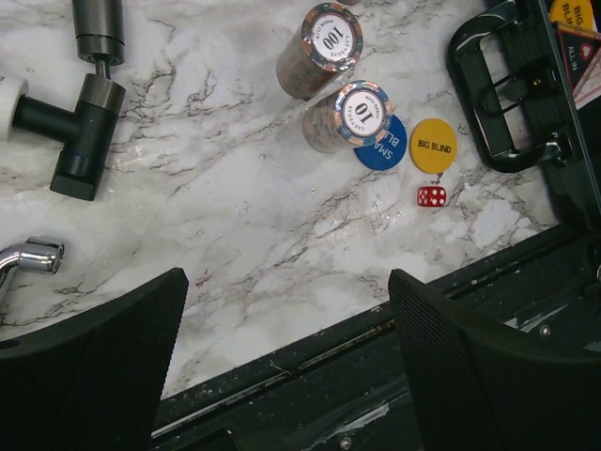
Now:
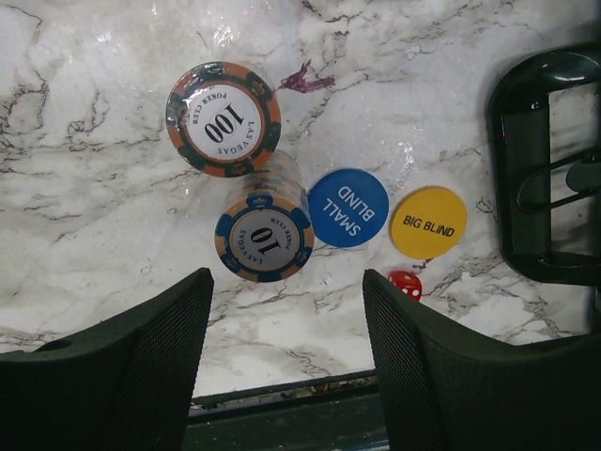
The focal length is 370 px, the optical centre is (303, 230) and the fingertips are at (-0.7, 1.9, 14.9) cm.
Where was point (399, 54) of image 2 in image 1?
[389, 36]
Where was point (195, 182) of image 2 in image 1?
[277, 132]
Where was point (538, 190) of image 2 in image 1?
[492, 103]
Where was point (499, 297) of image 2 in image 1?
[493, 201]
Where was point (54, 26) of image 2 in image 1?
[183, 31]
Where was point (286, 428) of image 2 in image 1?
[368, 369]
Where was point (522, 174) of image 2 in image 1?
[480, 94]
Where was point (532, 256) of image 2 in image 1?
[504, 152]
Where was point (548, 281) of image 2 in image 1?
[520, 169]
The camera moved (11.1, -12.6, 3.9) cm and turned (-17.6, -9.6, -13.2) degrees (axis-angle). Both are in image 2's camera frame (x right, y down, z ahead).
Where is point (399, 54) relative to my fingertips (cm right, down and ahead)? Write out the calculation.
Match in image 1: (389, 36)
Lens distortion: small
Corrected for the turn = (389, 36) rotated by (17.6, 9.6, 13.2) degrees = (564, -122)
Disparity in y = -122 − 54 = -176 px
Pixels from centre = -122 − 230 = -352 px
Depth = (focal length × move down − pixels from centre × move ahead) / disparity = (370 × (-12.6) − (-352) × 3.9) / (-176) = (-4662 − (-1372.8)) / (-176) = -3289.2 / (-176) = 18.7 cm
Right of the camera = (x − centre x) × depth / focal length = (399 − 303) × 18.7 / 370 = 4.9 cm
Down from the camera = (y − centre y) × depth / focal length = (54 − 230) × 18.7 / 370 = -8.9 cm
Offset = (right, down, depth) − fingertips = (4.9, -8.9, 18.7) − (-0.7, 1.9, 14.9) = (5.6, -10.8, 3.8) cm
Between the fingers? no
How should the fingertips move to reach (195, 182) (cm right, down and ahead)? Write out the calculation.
Match in image 1: (277, 132)
Lens distortion: small
Corrected for the turn = (277, 132) rotated by (17.6, 9.6, 13.2) degrees = (381, -2)
Disparity in x = 381 − 195 = 186 px
Pixels from centre = 381 − 303 = 78 px
Depth = (focal length × move right − pixels from centre × move ahead) / disparity = (370 × 11.1 − 78 × 3.9) / 186 = (4107 − 304.2) / 186 = 3802.8 / 186 = 20.4 cm
Right of the camera = (x − centre x) × depth / focal length = (195 − 303) × 20.4 / 370 = -6.0 cm
Down from the camera = (y − centre y) × depth / focal length = (182 − 230) × 20.4 / 370 = -2.6 cm
Offset = (right, down, depth) − fingertips = (-6.0, -2.6, 20.4) − (-0.7, 1.9, 14.9) = (-5.3, -4.5, 5.5) cm
Between the fingers? no
